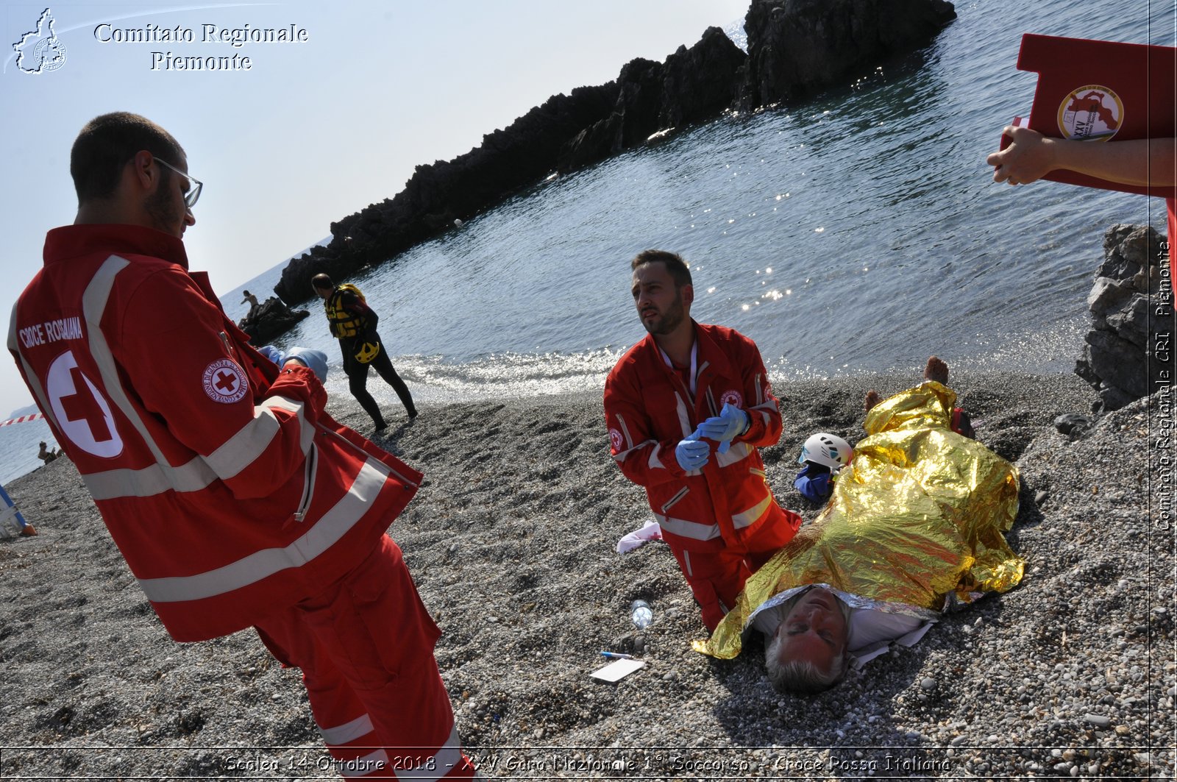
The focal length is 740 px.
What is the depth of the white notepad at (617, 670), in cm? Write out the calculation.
Opposite edges: (590, 676), (645, 663)
Physical size ≈ 28.4 cm
Size in the image = √((645 - 590)² + (676 - 663)²) = 57 px
Depth = focal length · physical size / size in the image = 740 · 28.4 / 57 = 368.7 cm
